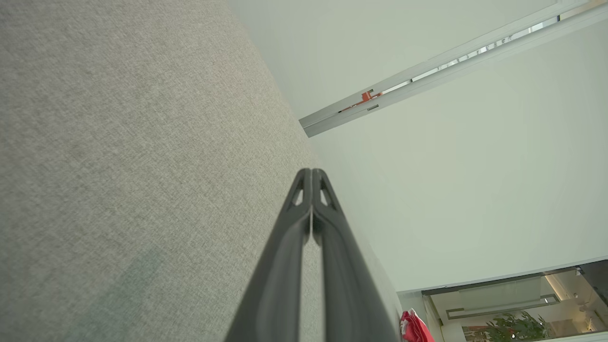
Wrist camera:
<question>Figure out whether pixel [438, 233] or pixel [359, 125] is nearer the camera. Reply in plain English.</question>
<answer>Pretty sure it's pixel [359, 125].</answer>
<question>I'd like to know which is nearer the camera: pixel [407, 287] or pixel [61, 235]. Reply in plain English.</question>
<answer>The closer one is pixel [61, 235].</answer>
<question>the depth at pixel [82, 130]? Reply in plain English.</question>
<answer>It's roughly 12.6 centimetres from the lens.</answer>
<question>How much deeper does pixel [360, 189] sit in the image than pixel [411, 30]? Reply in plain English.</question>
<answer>Depth difference is 28.3 centimetres.</answer>
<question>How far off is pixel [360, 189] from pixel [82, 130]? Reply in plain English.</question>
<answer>Roughly 81.8 centimetres.</answer>
